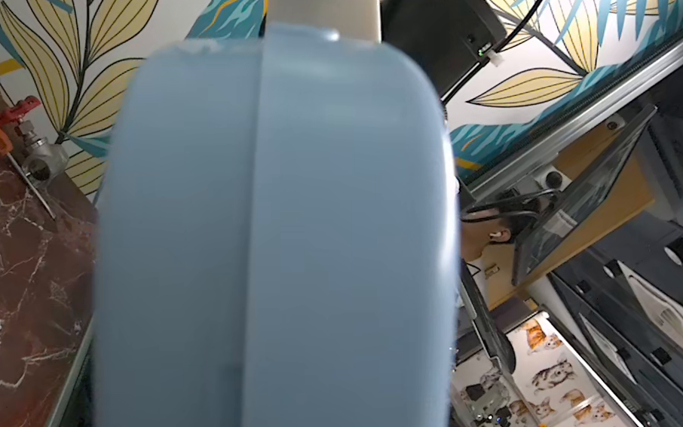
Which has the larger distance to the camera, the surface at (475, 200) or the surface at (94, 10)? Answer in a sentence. That's the surface at (475, 200).
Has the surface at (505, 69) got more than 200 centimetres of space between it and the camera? no
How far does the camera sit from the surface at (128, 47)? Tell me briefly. 67.2 centimetres, roughly.
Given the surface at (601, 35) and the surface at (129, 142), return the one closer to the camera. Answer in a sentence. It looks like the surface at (129, 142) is nearer.
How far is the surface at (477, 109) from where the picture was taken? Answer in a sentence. It's 82.3 centimetres away.
